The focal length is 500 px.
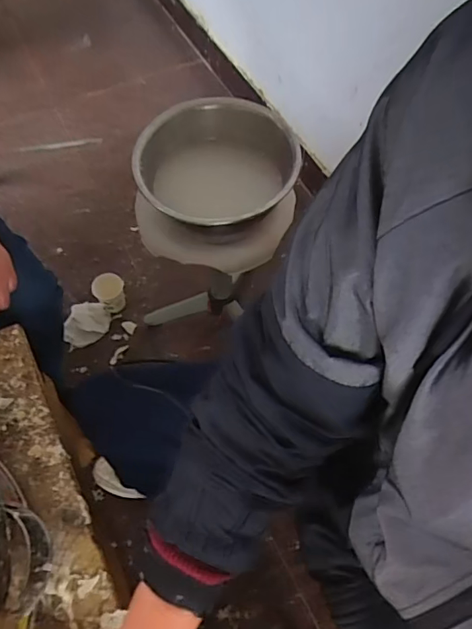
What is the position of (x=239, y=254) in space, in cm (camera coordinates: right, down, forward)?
(0.6, -9.6, 79.8)

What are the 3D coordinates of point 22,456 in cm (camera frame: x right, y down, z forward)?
(-25.3, 16.8, 58.8)

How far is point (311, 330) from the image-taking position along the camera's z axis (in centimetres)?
27.5

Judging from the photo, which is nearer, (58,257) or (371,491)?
(371,491)

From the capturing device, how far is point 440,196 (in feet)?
0.613

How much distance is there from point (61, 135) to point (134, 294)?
57.2 cm

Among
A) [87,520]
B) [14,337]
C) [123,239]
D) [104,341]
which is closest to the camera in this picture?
[87,520]

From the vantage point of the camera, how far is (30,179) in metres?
1.383

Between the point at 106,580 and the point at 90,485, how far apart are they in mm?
495

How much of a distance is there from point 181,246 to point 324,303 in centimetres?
53.7

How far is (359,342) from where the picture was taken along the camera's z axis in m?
0.264

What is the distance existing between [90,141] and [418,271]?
1354 millimetres

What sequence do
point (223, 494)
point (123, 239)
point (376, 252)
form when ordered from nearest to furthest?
1. point (376, 252)
2. point (223, 494)
3. point (123, 239)

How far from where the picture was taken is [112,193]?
137.2 centimetres

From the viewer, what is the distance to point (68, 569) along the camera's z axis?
529mm

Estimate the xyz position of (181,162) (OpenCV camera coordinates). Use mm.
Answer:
(-92, -256, 837)

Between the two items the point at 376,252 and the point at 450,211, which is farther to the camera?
the point at 376,252

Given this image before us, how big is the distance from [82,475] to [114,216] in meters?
0.658

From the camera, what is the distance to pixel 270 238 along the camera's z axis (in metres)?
0.809

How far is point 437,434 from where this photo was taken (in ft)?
0.793

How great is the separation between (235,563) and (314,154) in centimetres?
114.9

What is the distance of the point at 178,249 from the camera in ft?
2.559

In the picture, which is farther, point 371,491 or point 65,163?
point 65,163
